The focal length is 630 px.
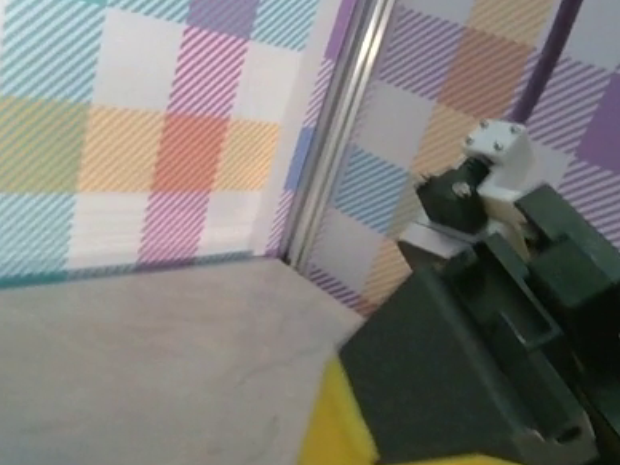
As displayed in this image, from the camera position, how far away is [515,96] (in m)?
0.705

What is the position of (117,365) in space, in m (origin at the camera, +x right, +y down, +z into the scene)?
(-0.159, 0.110, 0.506)

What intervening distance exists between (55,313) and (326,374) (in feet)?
1.467

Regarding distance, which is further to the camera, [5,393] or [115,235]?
[115,235]

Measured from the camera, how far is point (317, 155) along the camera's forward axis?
2.774 feet

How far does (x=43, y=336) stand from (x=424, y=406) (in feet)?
1.459

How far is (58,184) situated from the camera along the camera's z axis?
1.959 feet

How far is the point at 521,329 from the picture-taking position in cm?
15.1

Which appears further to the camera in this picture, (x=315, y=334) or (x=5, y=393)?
(x=315, y=334)

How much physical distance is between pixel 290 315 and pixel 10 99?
0.347 meters

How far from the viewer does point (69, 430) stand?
0.417 metres

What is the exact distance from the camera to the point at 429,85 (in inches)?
30.27

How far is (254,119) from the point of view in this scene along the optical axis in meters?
0.755

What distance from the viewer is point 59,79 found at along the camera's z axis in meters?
0.556

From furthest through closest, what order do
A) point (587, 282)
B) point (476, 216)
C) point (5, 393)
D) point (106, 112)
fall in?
1. point (106, 112)
2. point (5, 393)
3. point (476, 216)
4. point (587, 282)

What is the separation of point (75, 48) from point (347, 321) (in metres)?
0.398

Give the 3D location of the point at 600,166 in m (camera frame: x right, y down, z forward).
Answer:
(0.292, -0.065, 0.649)

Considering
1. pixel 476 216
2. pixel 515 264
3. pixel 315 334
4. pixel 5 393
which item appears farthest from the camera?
pixel 315 334

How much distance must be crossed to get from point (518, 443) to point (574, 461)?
0.061 ft

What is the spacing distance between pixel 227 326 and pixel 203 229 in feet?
0.598

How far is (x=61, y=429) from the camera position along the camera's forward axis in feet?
1.364

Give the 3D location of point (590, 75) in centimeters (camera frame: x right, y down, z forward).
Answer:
(28.2, -15.6, 65.3)

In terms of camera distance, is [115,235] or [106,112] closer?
[106,112]
